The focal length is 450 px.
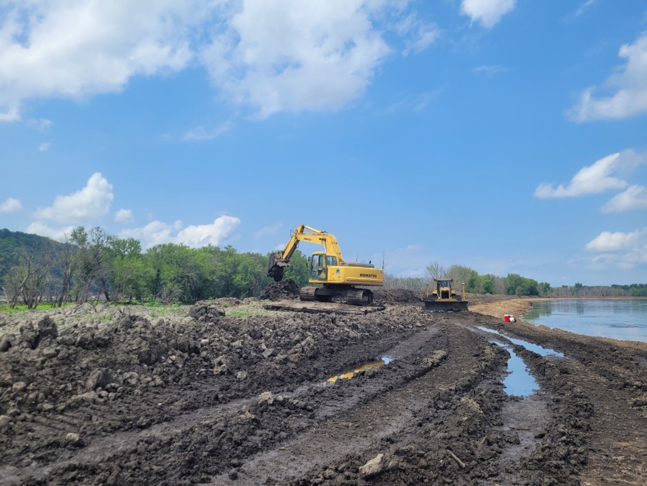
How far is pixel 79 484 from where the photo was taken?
14.7ft

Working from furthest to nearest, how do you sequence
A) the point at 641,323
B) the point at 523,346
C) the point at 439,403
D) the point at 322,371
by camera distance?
the point at 641,323
the point at 523,346
the point at 322,371
the point at 439,403

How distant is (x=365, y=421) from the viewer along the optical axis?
262 inches

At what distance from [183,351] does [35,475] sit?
15.9 ft

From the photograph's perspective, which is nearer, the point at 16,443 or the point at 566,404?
the point at 16,443

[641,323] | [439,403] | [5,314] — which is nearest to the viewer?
[439,403]

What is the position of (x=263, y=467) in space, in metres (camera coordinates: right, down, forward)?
(-0.67, 2.52, 5.02)

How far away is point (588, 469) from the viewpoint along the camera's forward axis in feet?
17.2

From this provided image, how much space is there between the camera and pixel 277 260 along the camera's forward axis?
28188mm

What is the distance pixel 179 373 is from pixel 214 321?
412 centimetres

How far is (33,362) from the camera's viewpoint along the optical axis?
7.33 metres

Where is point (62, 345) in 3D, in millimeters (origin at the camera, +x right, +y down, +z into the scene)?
(-4682, 1831, 8023)

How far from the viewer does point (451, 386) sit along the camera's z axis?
895 centimetres

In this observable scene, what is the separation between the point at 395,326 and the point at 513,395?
1053cm

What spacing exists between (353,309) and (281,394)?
547 inches

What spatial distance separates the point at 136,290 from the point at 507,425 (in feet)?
116

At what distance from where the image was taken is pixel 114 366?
26.6ft

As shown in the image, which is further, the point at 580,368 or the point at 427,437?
the point at 580,368

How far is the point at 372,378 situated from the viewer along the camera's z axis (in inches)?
370

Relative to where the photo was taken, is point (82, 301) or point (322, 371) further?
point (82, 301)

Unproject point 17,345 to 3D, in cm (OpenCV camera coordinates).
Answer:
(-533, 179, 779)

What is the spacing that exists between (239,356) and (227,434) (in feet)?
15.4

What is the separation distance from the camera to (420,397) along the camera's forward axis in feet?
26.6
